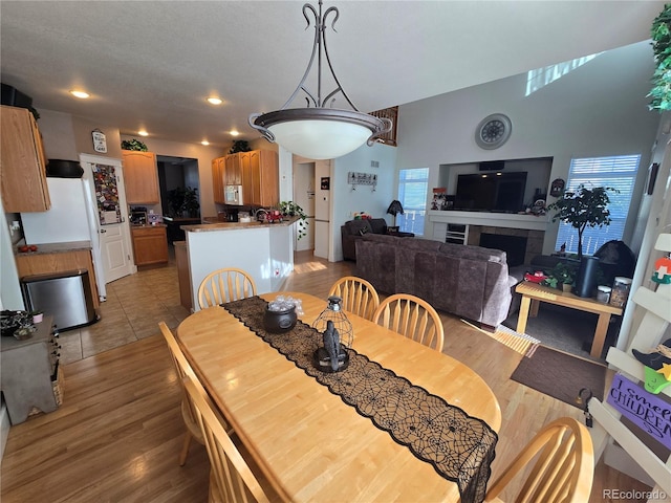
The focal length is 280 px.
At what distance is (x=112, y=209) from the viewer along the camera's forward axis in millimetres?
4512

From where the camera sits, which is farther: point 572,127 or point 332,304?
point 572,127

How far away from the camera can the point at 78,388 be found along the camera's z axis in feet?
6.98

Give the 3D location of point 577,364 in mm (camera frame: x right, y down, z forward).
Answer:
(2216, 1033, 2535)

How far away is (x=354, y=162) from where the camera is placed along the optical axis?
20.4 ft

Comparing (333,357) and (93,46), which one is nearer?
(333,357)

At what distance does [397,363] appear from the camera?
4.31ft

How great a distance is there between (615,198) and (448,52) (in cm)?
464

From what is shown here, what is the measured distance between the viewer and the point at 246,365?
1.28m

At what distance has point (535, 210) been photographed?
5.44 meters

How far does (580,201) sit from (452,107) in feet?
13.6

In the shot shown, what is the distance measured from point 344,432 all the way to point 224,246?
2.85 m

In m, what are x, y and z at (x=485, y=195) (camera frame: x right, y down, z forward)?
(3.33, -1.24, 6.12)

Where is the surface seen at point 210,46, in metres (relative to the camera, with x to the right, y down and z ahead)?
(-0.91, -1.49, 2.01)

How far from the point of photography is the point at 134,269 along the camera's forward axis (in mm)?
5066

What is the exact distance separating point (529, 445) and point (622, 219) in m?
5.62

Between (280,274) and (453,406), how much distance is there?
349 cm

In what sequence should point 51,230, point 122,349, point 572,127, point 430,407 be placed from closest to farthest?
1. point 430,407
2. point 122,349
3. point 51,230
4. point 572,127

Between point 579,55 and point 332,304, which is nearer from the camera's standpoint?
point 332,304

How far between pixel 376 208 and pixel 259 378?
631 centimetres

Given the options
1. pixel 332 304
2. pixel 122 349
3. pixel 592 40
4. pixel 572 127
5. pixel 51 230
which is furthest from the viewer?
pixel 572 127

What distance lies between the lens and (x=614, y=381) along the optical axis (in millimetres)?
1321

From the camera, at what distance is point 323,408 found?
40.8 inches
